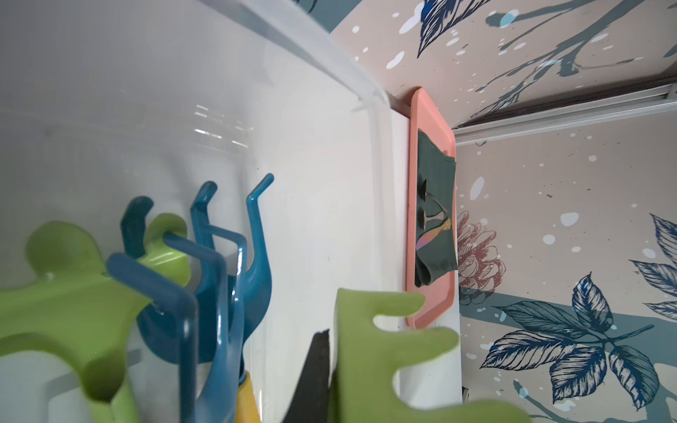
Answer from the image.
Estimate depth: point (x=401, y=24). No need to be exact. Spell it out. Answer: Twenty-six centimetres
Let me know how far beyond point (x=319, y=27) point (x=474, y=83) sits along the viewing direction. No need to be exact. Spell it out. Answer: Twenty centimetres
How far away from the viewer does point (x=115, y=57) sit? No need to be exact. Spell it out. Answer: Eleven centimetres
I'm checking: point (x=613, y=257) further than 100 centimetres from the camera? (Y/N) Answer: N
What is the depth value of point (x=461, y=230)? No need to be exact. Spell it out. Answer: Seventy-two centimetres
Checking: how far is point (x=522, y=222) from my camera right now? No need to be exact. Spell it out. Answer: Sixty-three centimetres
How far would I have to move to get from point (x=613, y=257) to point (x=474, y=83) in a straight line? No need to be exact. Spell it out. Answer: Forty-nine centimetres
